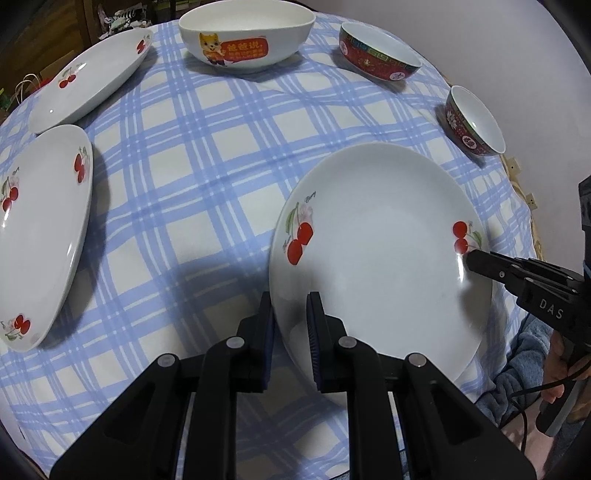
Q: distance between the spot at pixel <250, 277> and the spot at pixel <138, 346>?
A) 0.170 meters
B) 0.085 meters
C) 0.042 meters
B
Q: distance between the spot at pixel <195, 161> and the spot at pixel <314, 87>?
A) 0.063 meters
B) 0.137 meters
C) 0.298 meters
B
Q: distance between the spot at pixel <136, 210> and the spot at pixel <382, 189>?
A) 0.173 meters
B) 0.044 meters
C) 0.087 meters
A
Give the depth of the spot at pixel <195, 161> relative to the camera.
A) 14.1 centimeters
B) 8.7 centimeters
A
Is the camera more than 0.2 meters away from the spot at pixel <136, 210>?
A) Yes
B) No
B
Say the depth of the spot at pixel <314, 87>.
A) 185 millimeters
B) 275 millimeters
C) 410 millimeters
A
